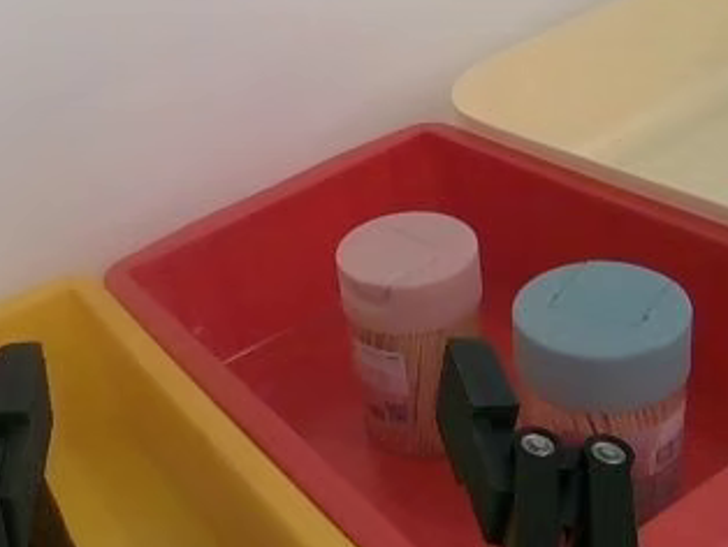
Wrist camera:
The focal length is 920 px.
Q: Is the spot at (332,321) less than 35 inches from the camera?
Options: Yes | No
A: Yes
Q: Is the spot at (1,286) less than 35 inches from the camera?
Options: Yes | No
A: Yes
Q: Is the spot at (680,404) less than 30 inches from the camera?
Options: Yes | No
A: Yes
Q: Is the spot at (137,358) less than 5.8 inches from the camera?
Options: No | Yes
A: No
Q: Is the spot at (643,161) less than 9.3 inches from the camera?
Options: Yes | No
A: No
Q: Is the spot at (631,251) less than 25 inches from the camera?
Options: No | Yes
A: Yes
